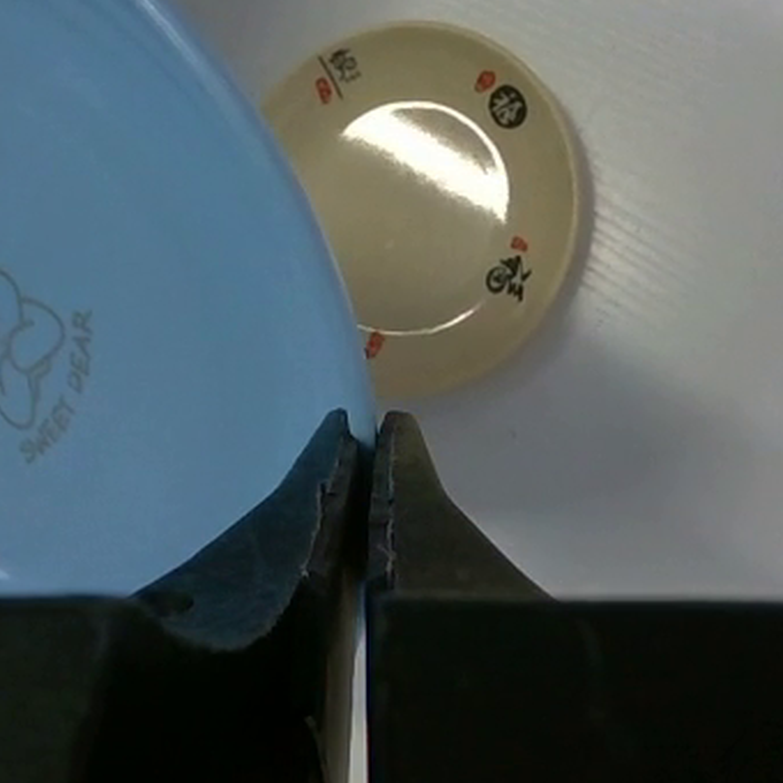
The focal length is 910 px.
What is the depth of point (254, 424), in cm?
16.3
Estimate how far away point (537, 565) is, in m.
0.349
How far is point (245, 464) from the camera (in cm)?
16.7
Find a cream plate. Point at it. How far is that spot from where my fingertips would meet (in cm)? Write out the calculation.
Where the fingertips would meet: pixel (370, 430), depth ≈ 14.9 cm
Cream plate: pixel (434, 155), depth ≈ 37.0 cm
Forward = object depth − fingertip depth = 37.0 − 14.9 = 22.1 cm
Right of the fingertips ≈ 1.8 cm
Down from the fingertips ≈ -8.5 cm
Total distance = √(forward² + right² + down²) = √(22.1² + 1.8² + (-8.5)²) = 23.7 cm
